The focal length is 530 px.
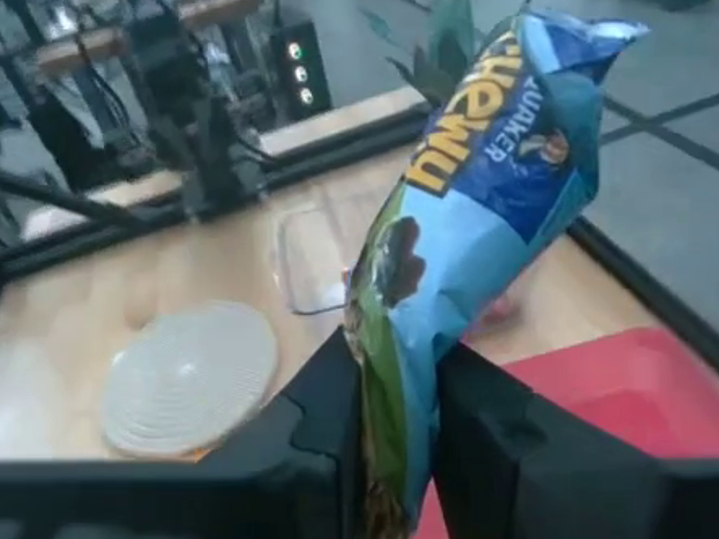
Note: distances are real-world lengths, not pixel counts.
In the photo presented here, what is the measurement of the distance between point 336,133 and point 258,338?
1.325ft

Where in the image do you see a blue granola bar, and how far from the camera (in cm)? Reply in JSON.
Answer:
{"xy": [484, 221], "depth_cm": 8.9}

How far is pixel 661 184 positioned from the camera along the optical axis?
5.795 ft

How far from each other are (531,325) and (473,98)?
450 mm

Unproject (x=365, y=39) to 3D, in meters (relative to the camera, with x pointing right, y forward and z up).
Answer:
(0.037, 3.218, 1.404)

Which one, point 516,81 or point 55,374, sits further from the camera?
point 55,374

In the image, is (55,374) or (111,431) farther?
(55,374)

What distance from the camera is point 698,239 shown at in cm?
157.3

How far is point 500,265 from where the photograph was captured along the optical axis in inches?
3.56

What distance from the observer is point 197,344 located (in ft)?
1.843

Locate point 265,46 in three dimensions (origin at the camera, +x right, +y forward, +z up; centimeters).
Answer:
(-42.8, 236.4, 101.1)

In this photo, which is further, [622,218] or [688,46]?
[688,46]

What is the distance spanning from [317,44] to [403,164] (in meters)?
1.913

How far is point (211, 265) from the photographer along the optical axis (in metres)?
0.672

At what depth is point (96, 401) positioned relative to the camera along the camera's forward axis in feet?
1.771

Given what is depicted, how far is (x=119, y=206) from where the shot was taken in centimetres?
73.9

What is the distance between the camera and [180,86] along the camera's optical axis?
21.06 inches

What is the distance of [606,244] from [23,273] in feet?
2.494
